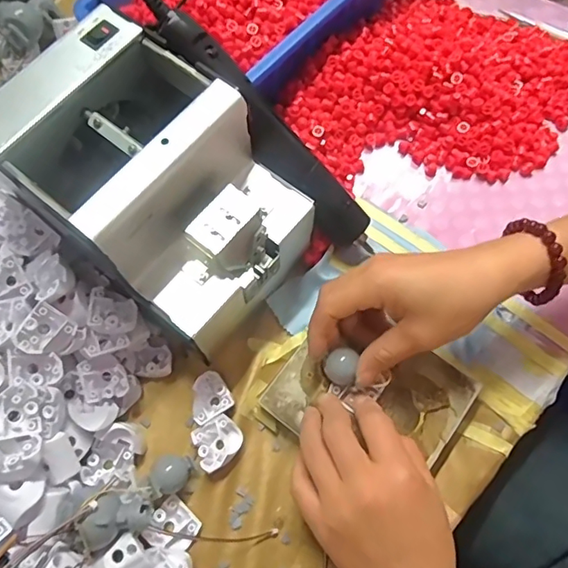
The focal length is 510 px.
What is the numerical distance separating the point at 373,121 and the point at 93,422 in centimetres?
33.4

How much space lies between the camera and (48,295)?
1.058ft

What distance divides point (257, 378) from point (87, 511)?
0.462ft

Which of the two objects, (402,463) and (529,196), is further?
(529,196)

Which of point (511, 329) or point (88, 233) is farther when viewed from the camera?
point (511, 329)

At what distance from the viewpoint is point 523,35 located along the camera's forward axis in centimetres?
47.7

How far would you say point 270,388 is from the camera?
0.355 metres

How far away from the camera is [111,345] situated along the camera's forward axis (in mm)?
345

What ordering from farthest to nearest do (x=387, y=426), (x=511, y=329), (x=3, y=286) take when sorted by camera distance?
(x=511, y=329) → (x=3, y=286) → (x=387, y=426)

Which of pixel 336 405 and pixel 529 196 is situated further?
pixel 529 196

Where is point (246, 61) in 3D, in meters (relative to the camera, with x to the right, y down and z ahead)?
(-0.031, -0.184, 0.420)

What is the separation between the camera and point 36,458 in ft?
0.963

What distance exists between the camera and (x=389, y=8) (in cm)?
50.9

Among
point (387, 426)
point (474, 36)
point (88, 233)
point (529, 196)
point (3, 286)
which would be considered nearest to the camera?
point (88, 233)

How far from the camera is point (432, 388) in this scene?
34.9cm

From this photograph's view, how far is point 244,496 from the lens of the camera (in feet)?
1.141

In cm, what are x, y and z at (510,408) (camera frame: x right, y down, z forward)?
(16.1, 8.8, 36.7)

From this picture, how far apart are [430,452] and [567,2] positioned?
0.463 m

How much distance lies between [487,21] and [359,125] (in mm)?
178

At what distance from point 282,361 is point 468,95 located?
275 mm

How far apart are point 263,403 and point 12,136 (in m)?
0.230

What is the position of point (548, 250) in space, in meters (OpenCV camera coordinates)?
(0.151, -0.019, 0.297)

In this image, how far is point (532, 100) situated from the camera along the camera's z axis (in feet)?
1.480
